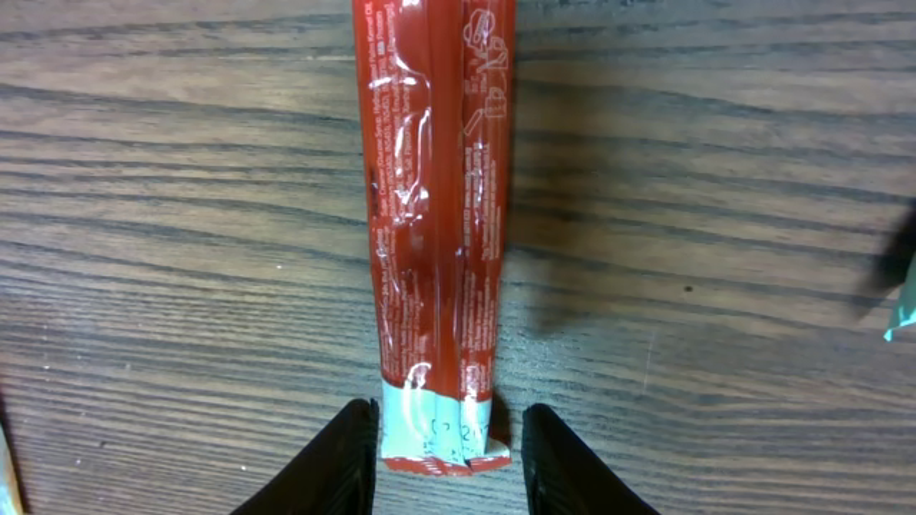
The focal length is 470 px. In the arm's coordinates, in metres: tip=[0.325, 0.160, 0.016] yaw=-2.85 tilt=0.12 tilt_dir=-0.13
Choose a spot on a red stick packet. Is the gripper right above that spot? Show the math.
Red stick packet: pixel (437, 188)
Where the gripper would land: (457, 397)
Error right in the picture ≈ -0.005 m
Error up in the picture ≈ 0.047 m
Picture right, in the arm's axes = (cos(yaw), sin(yaw)) = (cos(-2.85), sin(-2.85)) = (-0.958, -0.287)
Picture up, in the arm's axes = (-sin(yaw), cos(yaw)) = (0.287, -0.958)
Move = error right × picture right + error up × picture up = -0.005 × (-0.958, -0.287) + 0.047 × (0.287, -0.958) = (0.018, -0.044) m
Target = tip + move = (0.325, 0.160) + (0.018, -0.044) = (0.343, 0.116) m
Length of the move = √(0.018² + (-0.044)²) = 0.048 m
Lined up (within 0.02 m)? 0.048 ≥ 0.02, so no
